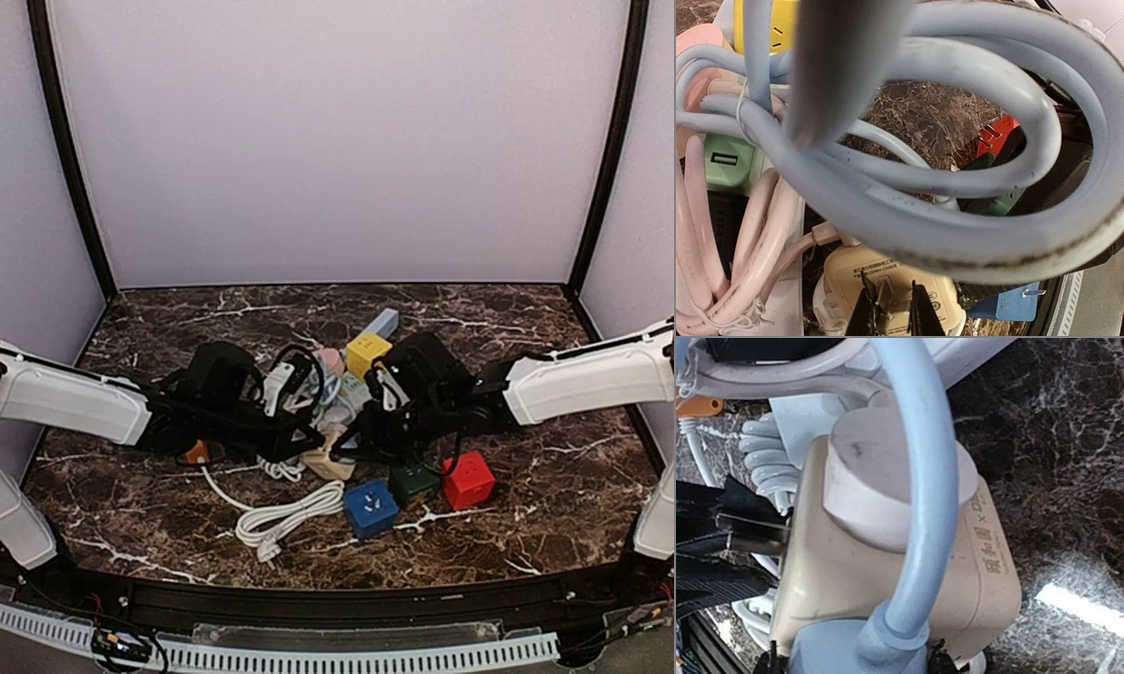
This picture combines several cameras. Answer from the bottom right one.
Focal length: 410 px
The cream cube socket at column 891, row 561 — depth in m?
Answer: Somewhere near 0.090 metres.
The spot at column 820, row 486 — depth in m?
Answer: Somewhere near 0.098 metres.
The spot at column 1030, row 558 — depth in m?
Answer: Somewhere near 0.143 metres.
The spot at column 993, row 514 — depth in m?
Answer: Somewhere near 0.108 metres.
